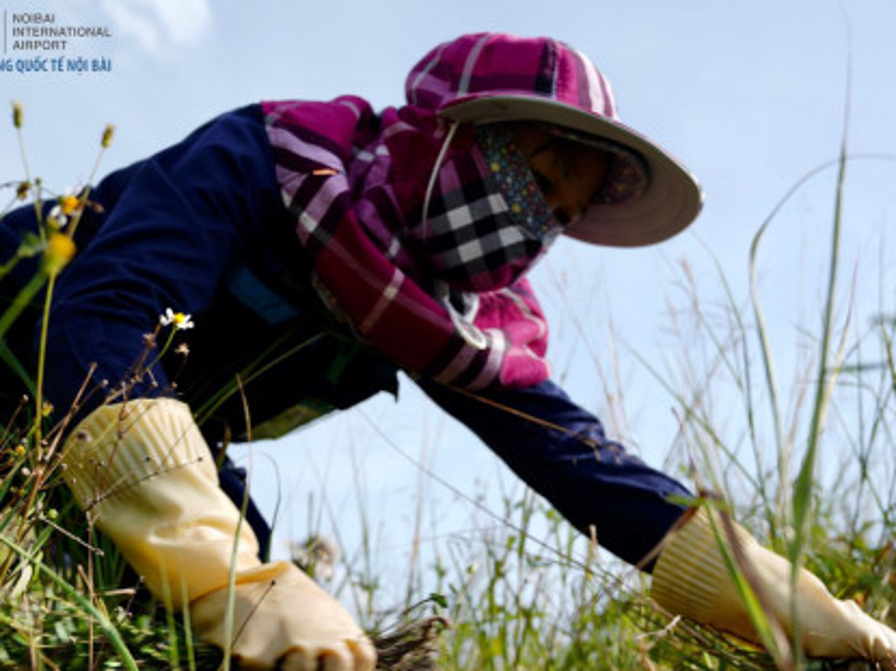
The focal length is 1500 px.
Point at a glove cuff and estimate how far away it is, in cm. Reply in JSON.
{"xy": [160, 499], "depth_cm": 114.6}
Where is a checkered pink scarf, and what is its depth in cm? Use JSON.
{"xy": [385, 208], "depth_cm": 144.5}
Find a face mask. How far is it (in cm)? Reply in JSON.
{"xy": [484, 214], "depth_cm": 144.3}
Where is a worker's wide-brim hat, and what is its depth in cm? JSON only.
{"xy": [571, 111], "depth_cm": 142.5}
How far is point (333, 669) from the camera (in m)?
1.073
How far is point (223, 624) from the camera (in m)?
1.100
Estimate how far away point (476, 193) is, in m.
1.441
